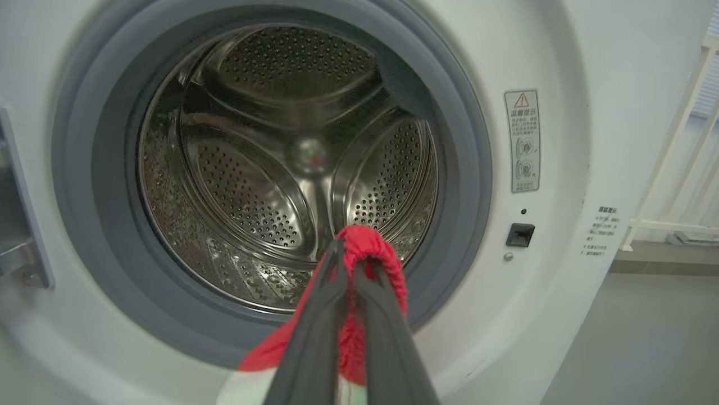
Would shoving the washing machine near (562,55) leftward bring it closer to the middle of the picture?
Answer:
yes
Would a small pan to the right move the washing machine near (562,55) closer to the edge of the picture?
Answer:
no
